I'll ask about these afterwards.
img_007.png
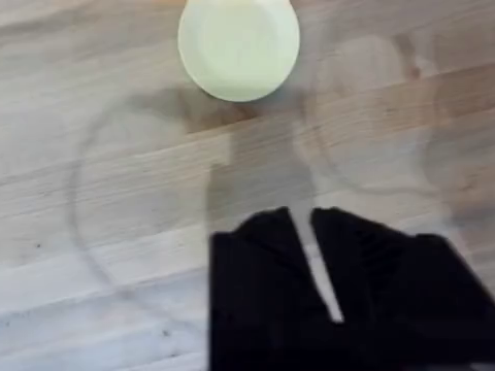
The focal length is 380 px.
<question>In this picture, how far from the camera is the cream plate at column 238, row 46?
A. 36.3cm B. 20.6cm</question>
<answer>A. 36.3cm</answer>
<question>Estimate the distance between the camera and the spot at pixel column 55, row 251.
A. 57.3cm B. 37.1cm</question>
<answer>B. 37.1cm</answer>
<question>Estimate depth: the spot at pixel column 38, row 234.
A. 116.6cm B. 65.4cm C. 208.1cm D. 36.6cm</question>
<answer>D. 36.6cm</answer>
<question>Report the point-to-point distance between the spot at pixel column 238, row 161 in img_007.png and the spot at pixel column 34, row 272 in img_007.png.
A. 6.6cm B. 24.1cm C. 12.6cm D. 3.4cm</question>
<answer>B. 24.1cm</answer>
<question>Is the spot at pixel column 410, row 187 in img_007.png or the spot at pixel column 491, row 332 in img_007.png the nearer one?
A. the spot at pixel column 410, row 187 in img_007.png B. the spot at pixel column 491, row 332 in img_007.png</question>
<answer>B. the spot at pixel column 491, row 332 in img_007.png</answer>
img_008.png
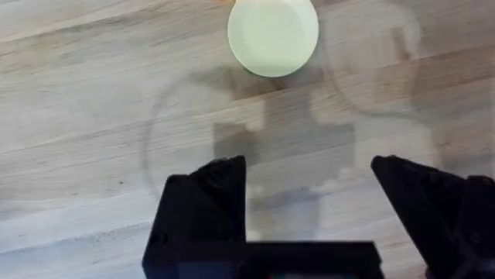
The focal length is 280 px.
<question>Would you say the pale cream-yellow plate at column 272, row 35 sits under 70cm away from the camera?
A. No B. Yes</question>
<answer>B. Yes</answer>
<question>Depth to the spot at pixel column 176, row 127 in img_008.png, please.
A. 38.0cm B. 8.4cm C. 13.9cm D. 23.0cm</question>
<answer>A. 38.0cm</answer>
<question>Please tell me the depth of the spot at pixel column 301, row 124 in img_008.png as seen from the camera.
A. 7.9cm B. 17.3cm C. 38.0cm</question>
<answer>C. 38.0cm</answer>
